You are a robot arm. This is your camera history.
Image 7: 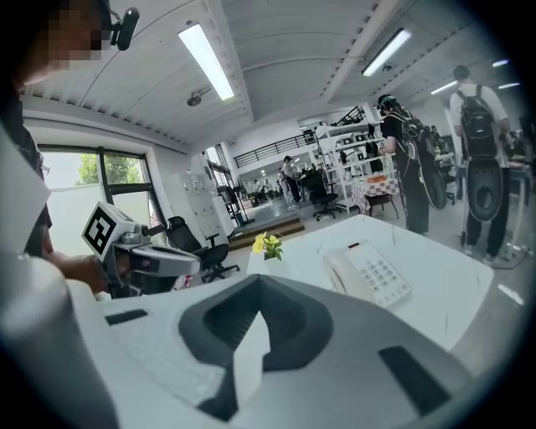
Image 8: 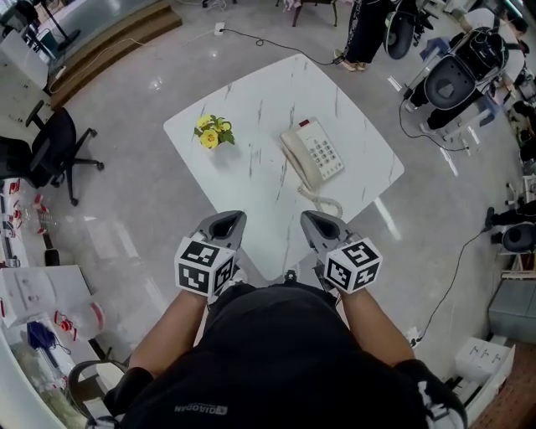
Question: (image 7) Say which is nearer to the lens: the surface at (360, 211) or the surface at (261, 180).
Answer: surface at (360, 211)

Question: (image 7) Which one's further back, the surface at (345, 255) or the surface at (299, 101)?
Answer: surface at (299, 101)

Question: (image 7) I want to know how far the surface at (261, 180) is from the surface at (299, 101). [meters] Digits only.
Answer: 2.70

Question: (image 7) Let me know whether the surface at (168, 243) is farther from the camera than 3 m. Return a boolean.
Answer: false

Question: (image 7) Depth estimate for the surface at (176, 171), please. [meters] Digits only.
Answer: 2.39

